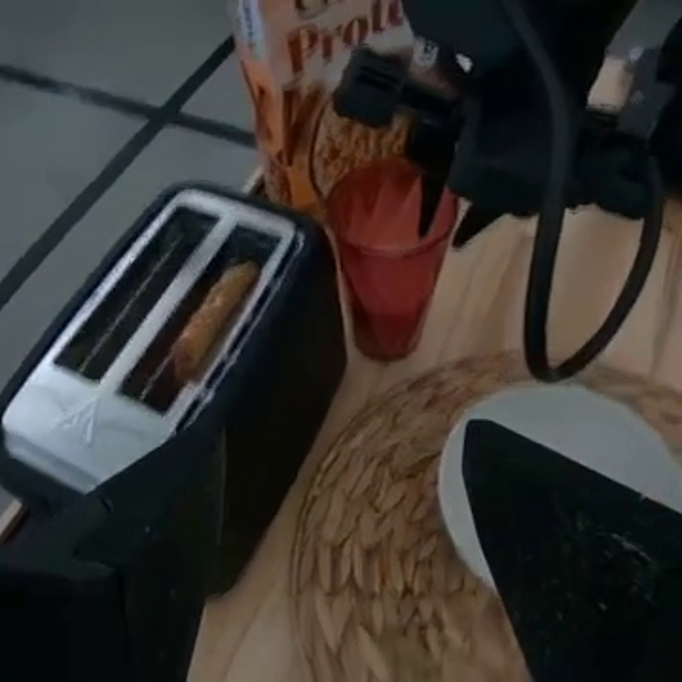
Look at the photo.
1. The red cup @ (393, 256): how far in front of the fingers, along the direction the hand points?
Looking down the gripper's axis, the fingertips are behind the red cup @ (393, 256) by 30.7 centimeters.
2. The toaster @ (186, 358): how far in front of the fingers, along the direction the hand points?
Looking down the gripper's axis, the fingertips are behind the toaster @ (186, 358) by 22.1 centimeters.
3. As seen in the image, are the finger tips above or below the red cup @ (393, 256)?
In the image, the finger tips are below the red cup @ (393, 256).
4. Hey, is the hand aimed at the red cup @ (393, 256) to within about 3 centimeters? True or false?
false
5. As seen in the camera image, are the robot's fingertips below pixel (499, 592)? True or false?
False.
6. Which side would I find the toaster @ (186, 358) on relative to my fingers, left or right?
To grasp the toaster @ (186, 358), the jaws have to slide left.
